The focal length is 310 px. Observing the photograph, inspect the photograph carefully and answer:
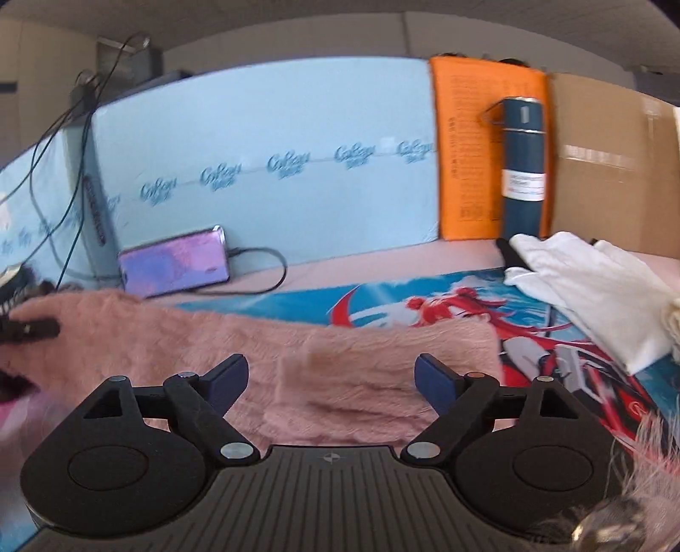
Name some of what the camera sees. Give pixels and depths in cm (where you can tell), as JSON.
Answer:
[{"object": "dark blue flask", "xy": [523, 161], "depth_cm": 34.1}, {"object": "white cloth", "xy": [595, 289], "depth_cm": 23.9}, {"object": "printed table mat", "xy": [425, 297], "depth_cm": 30.7}, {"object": "pink knit", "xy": [340, 361]}, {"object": "orange box", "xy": [463, 149], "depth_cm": 39.8}]

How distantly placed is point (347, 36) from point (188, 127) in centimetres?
395.0

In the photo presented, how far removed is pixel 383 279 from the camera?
35.5cm

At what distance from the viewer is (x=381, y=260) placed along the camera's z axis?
1.334 ft

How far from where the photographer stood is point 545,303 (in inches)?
10.44

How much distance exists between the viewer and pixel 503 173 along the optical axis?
375 millimetres

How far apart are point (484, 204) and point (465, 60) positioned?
0.725 ft

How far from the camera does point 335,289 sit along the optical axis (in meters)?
0.34

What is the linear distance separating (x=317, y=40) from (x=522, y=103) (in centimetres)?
391.3

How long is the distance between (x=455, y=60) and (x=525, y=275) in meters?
0.31

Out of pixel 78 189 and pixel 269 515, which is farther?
pixel 78 189

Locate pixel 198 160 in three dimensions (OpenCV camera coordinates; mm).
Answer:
(-160, -150, 346)

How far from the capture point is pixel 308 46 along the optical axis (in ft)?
10.16

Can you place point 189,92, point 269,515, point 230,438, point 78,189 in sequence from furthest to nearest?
1. point 78,189
2. point 189,92
3. point 230,438
4. point 269,515

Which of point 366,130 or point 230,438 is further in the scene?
point 366,130

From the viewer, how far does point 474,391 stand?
80mm

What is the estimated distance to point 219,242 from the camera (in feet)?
1.25

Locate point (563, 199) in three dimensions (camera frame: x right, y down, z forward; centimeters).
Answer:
(36.0, -12.7, 37.7)
